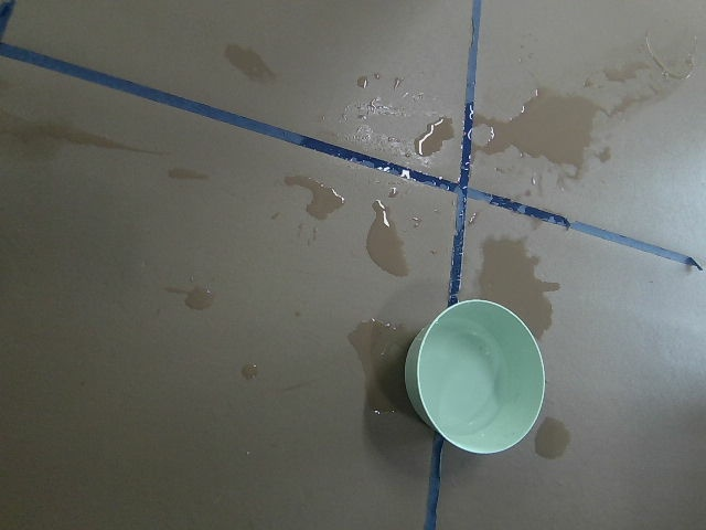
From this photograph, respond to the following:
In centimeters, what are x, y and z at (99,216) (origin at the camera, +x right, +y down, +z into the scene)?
(-18.3, -3.7, 37.0)

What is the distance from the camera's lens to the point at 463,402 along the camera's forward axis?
0.442m

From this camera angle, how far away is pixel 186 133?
40.5cm

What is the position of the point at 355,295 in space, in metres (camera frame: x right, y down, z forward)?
(0.002, 0.023, 0.430)

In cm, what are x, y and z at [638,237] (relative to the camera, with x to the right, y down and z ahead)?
(31.3, -3.3, 56.4)

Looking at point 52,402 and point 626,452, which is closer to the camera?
point 52,402

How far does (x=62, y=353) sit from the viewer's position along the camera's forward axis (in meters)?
0.345

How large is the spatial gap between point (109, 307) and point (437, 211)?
0.286 meters

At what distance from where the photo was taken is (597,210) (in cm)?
54.9

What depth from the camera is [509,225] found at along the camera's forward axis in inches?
19.78

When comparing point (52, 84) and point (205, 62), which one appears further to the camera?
point (205, 62)

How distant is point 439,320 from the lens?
42.7cm

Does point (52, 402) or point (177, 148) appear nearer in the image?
point (52, 402)

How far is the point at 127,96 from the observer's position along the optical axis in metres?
0.394

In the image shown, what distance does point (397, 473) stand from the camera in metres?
0.412

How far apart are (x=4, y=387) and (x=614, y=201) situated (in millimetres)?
581

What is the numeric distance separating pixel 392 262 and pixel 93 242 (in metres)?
0.235

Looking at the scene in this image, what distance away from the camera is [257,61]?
17.32 inches

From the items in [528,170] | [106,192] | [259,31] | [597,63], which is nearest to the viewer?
[106,192]

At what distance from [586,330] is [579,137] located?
212 mm

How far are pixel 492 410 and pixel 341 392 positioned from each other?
0.449 feet

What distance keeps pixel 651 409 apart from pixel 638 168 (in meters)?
0.267

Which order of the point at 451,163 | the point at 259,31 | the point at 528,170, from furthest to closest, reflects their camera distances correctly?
the point at 528,170
the point at 451,163
the point at 259,31
